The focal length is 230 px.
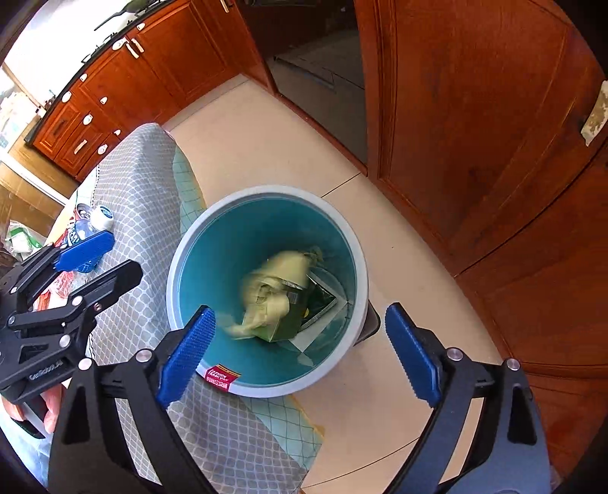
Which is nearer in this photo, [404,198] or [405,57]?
[405,57]

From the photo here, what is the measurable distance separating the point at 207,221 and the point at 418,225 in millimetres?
477

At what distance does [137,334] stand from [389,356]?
572mm

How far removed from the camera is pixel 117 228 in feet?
0.781

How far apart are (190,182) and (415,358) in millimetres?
536

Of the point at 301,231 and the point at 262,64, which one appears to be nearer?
the point at 301,231

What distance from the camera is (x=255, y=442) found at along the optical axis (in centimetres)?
18.4

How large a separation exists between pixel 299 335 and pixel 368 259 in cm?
31.6

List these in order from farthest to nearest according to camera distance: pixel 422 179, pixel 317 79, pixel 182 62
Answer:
pixel 182 62 > pixel 317 79 > pixel 422 179

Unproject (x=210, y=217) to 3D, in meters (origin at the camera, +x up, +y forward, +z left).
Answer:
(0.035, 0.277, 0.112)

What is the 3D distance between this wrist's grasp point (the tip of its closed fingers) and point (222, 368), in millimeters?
167

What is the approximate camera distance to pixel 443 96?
22.3 centimetres

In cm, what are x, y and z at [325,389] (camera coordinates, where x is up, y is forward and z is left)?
(-38.8, 54.2, -6.8)

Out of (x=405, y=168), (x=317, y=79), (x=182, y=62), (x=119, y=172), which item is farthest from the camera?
(x=182, y=62)

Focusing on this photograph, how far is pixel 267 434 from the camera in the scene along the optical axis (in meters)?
0.205

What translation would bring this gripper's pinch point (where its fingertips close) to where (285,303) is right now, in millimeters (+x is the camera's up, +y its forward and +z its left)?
(-50, 215, 23)

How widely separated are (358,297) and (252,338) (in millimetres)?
238

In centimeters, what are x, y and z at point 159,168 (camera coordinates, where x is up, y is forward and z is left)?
(14.3, 36.6, 26.5)

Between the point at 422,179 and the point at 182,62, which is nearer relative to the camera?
the point at 422,179

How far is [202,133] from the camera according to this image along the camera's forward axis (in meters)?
1.056

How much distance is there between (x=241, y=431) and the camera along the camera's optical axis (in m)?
0.187

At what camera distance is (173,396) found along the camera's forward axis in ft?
0.198

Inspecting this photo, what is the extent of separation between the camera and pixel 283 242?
375 millimetres

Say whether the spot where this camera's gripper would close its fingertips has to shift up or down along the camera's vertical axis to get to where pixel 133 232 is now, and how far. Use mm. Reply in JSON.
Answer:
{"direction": "up", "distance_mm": 52}

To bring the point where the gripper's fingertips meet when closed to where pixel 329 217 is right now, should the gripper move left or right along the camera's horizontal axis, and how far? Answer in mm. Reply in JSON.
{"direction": "right", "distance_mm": 28}

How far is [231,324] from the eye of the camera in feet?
1.127

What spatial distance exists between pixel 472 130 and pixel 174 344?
0.362 m
